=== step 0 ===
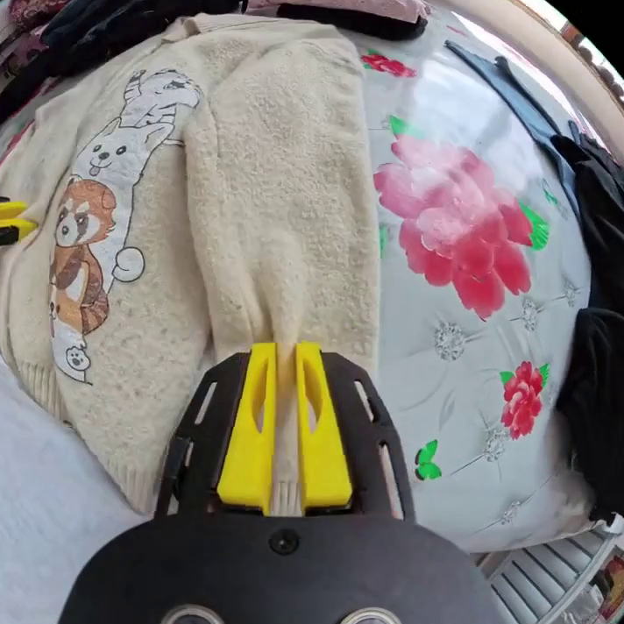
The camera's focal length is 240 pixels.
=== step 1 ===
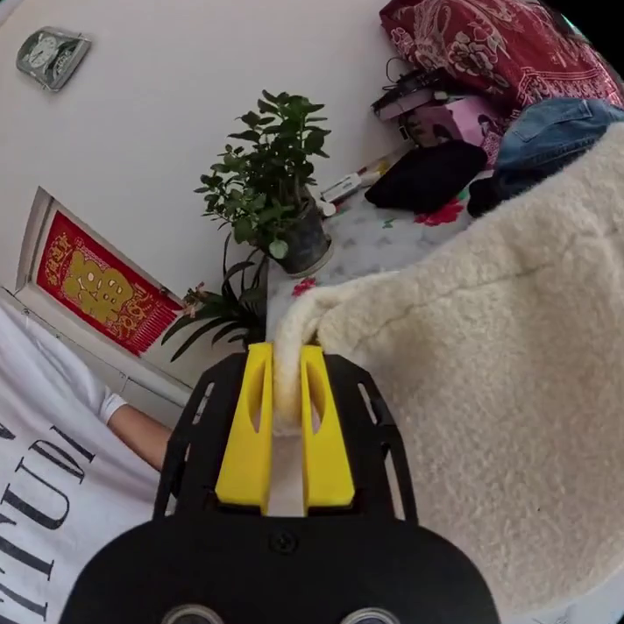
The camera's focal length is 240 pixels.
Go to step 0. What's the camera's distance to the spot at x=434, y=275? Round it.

20 cm or so.

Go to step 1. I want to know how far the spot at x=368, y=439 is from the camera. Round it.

That's 7 cm.

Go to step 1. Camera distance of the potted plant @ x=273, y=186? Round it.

The depth is 54 cm.

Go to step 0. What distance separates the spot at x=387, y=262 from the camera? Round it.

19 cm.

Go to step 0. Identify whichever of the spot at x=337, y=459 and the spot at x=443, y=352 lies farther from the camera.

The spot at x=443, y=352 is deeper.

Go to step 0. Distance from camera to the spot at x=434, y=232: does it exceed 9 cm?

yes

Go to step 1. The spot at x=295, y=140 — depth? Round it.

It's 48 cm away.

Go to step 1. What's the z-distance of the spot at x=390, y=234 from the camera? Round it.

The spot at x=390, y=234 sits about 61 cm away.

